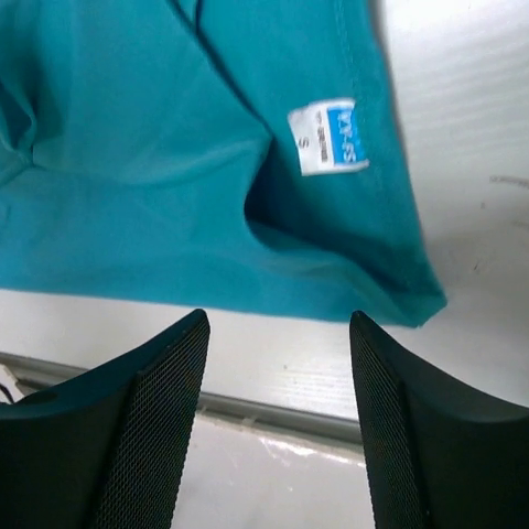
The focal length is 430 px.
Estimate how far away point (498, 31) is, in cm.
12.0
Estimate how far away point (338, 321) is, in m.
0.210
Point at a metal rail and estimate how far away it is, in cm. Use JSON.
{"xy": [274, 411], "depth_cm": 31.4}
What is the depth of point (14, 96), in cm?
22.7
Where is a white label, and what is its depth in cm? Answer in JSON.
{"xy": [328, 137], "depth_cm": 16.1}
